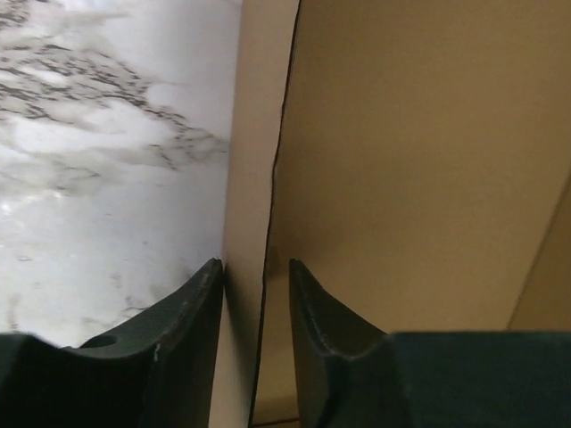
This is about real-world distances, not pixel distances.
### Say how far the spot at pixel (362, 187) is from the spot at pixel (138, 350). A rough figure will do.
The segment joining the spot at pixel (362, 187) and the spot at pixel (138, 350) has a length of 12 centimeters.

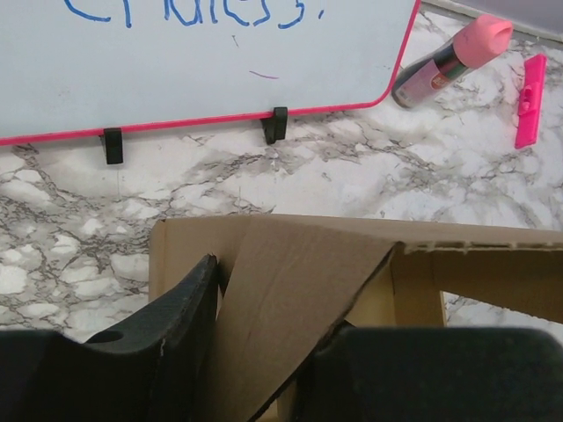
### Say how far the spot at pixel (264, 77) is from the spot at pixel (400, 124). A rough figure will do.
The segment joining the spot at pixel (264, 77) and the spot at pixel (400, 124) has a length of 21 centimeters.

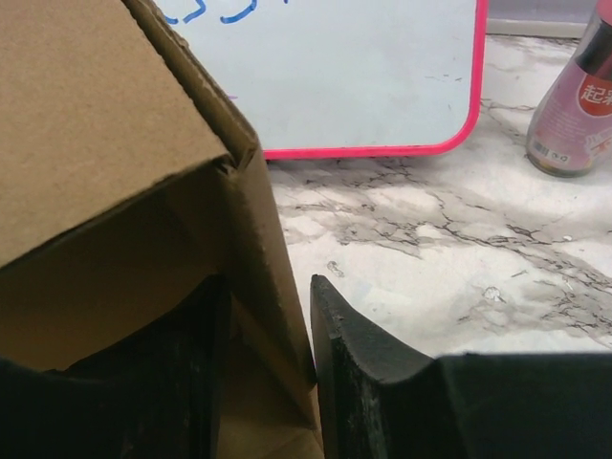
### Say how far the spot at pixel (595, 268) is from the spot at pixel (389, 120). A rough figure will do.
The segment joining the spot at pixel (595, 268) and the spot at pixel (389, 120) has a length of 14 centimeters.

